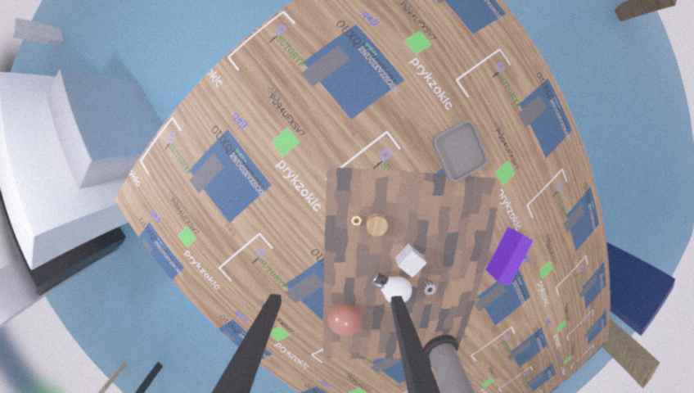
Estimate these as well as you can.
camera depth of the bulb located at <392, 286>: 44.0 cm
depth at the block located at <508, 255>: 42.7 cm
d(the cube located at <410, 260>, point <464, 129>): 25.7 cm
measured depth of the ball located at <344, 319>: 43.8 cm
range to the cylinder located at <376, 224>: 43.9 cm
